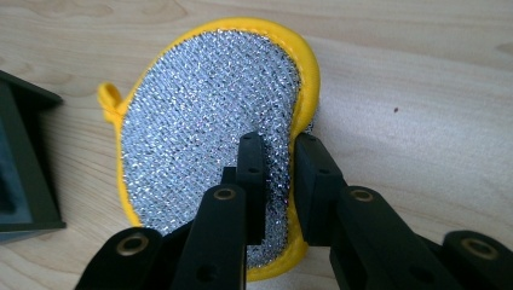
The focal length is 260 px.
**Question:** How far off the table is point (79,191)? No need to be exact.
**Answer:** roughly 0 cm

